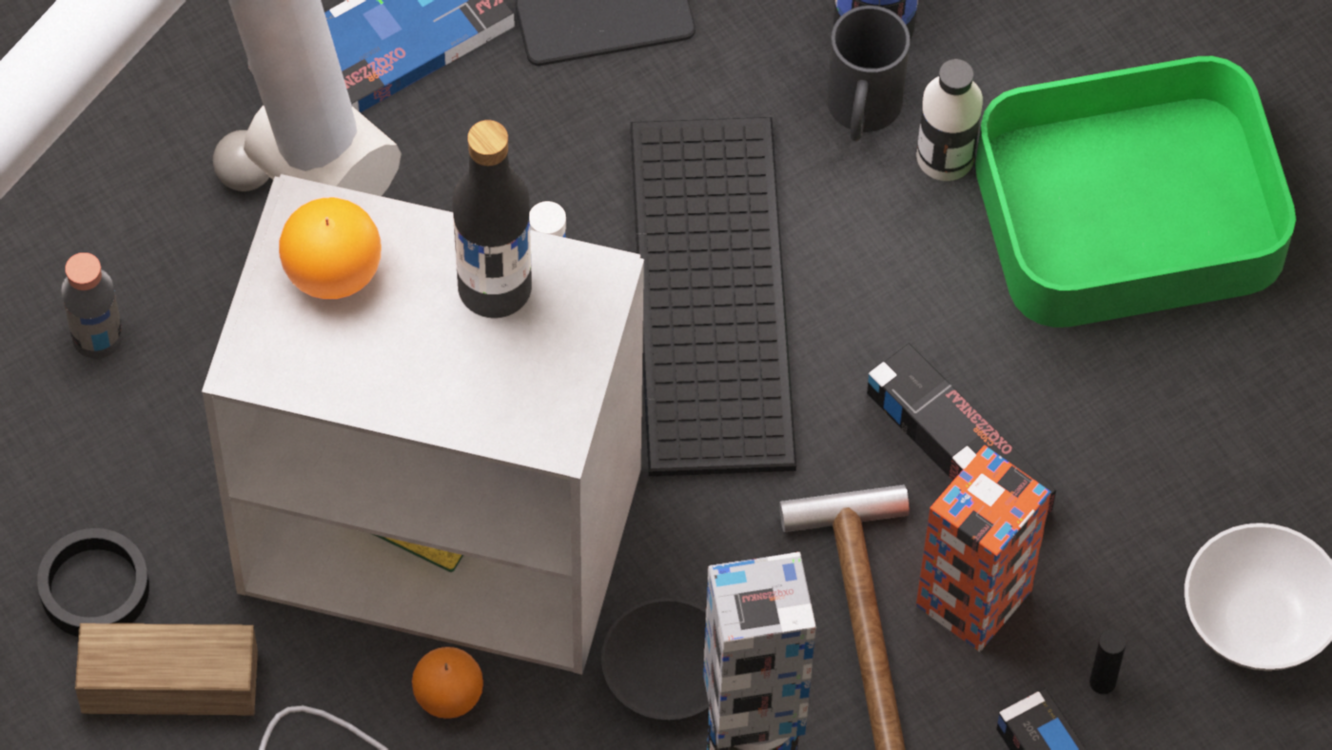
The mug at (867, 69) and the spot at (39, 129) differ in depth, and the closer of them is the spot at (39, 129).
The box at (758, 649) is at a depth of 3.40 m.
The bowl at (658, 659) sits 3.83 m from the camera.
